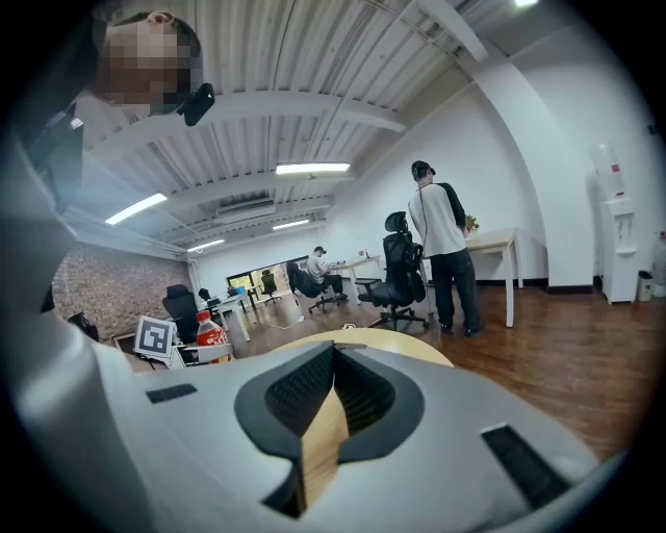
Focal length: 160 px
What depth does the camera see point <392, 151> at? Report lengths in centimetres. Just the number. 238
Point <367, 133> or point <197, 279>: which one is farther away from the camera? point <197, 279>
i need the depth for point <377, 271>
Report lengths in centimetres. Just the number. 403
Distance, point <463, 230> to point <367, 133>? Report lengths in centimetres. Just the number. 248
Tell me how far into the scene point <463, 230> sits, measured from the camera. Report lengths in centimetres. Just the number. 102
